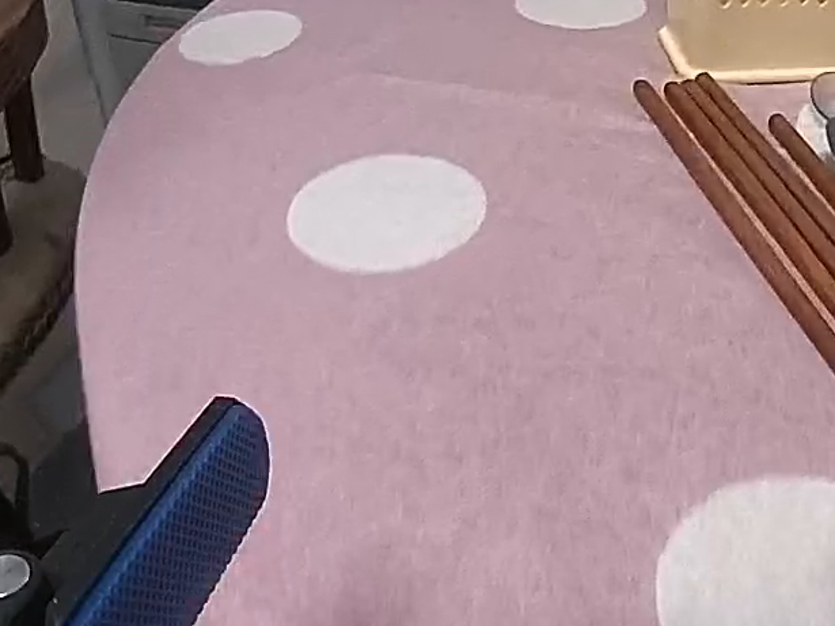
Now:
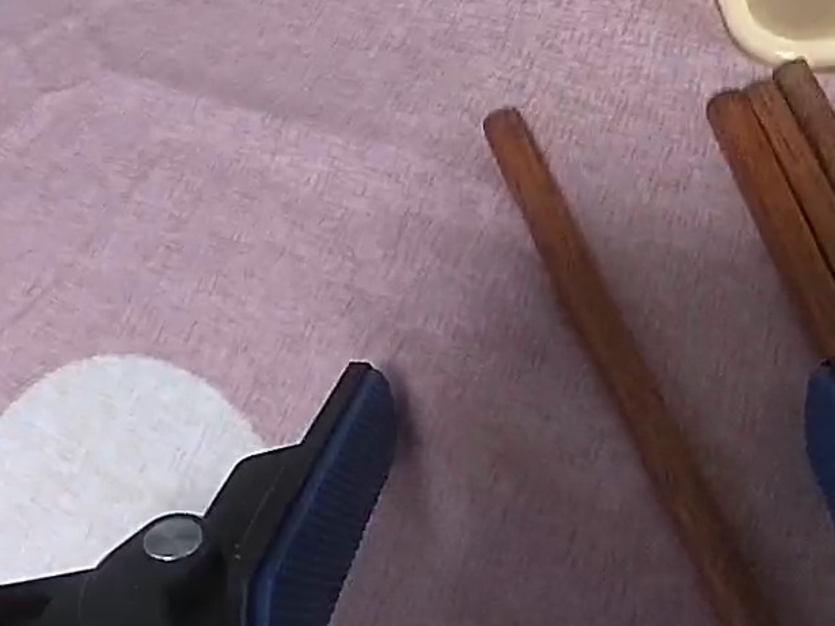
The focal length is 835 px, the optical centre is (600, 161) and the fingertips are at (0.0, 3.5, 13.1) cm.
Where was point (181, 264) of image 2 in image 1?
[431, 127]
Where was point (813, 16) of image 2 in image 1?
[716, 60]
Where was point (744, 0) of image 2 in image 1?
[684, 60]
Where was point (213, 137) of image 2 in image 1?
[442, 92]
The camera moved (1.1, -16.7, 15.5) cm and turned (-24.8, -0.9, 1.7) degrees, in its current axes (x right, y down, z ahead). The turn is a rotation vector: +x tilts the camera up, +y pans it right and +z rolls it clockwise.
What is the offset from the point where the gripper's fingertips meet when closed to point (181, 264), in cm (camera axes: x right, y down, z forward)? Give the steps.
Match in image 1: (431, 127)
Lens distortion: large, but it mostly cancels out here
Corrected for the turn = (431, 127) rotated by (24.8, 0.9, -1.7) degrees = (418, -260)
Shift in y = -260 - 264 = -524 px
Pixels from centre = -260 - 161 = -421 px
Depth = (focal length * move down - pixels from centre * move ahead) / shift = (835 * (-16.7) - (-421) * 15.5) / (-524) = (-13944.5 - (-6525.5)) / (-524) = -7419 / (-524) = 14.2 cm
Right of the camera: about -7.9 cm
Down from the camera: about 1.9 cm
From the fingertips = (right, down, depth) - fingertips = (-7.9, 1.9, 14.2) - (0.0, 3.5, 13.1) = (-7.9, -1.6, 1.1) cm
Is that point where the fingertips would close? no
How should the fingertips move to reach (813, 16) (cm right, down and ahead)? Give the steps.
Match in image 1: (716, 60)
Lens distortion: small
Corrected for the turn = (716, 60) rotated by (24.8, 0.9, -1.7) degrees = (741, -360)
Shift in y = -360 - 16 = -376 px
Pixels from centre = -360 - 161 = -521 px
Depth = (focal length * move down - pixels from centre * move ahead) / shift = (835 * (-16.7) - (-521) * 15.5) / (-376) = (-13944.5 - (-8075.5)) / (-376) = -5869 / (-376) = 15.6 cm
Right of the camera: about 4.1 cm
Down from the camera: about -2.8 cm
From the fingertips = (right, down, depth) - fingertips = (4.1, -2.8, 15.6) - (0.0, 3.5, 13.1) = (4.1, -6.3, 2.5) cm
Is that point where the fingertips would close? no
